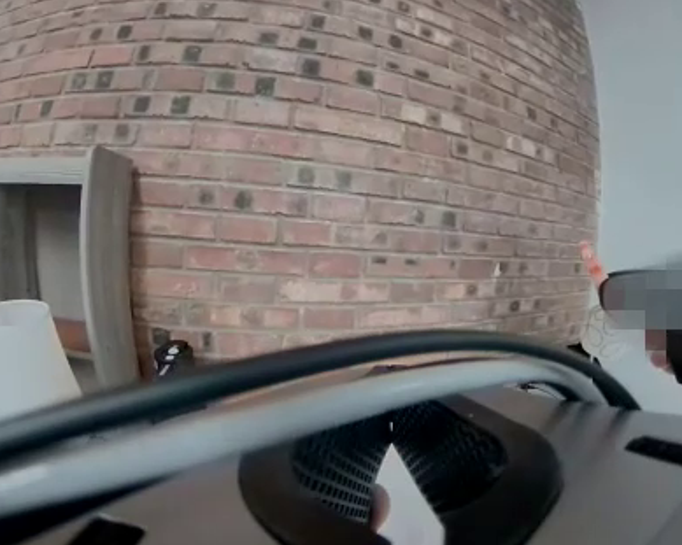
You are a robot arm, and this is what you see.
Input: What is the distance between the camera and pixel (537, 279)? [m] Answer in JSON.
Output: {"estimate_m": 0.663}
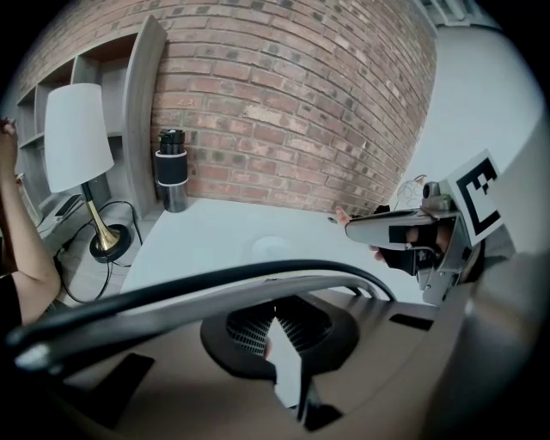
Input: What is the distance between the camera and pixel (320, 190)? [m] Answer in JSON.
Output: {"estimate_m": 0.596}
